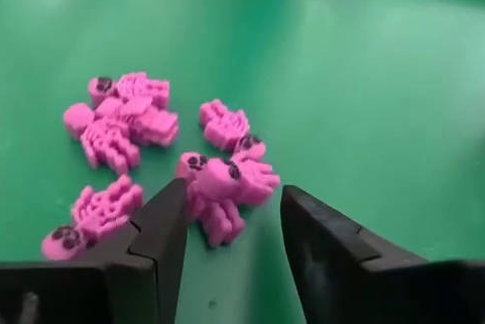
<question>What is the remaining forward travel for the fingers to reach the small pink plastic skeleton trinkets at (154, 125)? Answer in cm.</question>
<answer>2.9</answer>
<question>Alignment to the small pink plastic skeleton trinkets at (154, 125), two components please: lateral and vertical. Answer in cm.</question>
<answer>left 2.9 and up 1.6</answer>
